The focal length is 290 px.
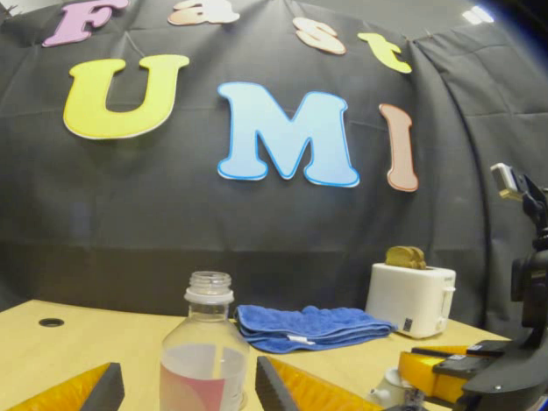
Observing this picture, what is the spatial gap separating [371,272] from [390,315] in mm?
167

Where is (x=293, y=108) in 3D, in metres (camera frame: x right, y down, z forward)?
(0.071, -0.309, 0.756)

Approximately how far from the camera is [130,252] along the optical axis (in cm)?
57.9

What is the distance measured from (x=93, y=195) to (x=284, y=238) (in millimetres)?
486

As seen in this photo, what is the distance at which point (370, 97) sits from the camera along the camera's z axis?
0.863 m

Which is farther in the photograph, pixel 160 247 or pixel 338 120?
pixel 338 120

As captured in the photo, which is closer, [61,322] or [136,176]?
[61,322]

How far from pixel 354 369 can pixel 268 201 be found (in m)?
0.469

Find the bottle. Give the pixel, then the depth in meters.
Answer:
(202,386), 0.139 meters

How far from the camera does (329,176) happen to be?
740 millimetres

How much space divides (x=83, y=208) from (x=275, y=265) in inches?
19.70

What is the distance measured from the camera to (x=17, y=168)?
1.663 ft

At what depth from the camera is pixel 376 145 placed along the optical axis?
82.3cm

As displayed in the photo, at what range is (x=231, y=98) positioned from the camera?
0.708 m

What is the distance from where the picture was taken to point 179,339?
0.156m

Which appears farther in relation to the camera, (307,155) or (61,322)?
(307,155)

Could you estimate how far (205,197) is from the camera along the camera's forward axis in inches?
25.74

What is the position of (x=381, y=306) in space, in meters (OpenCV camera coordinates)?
(0.299, 0.273, 0.653)
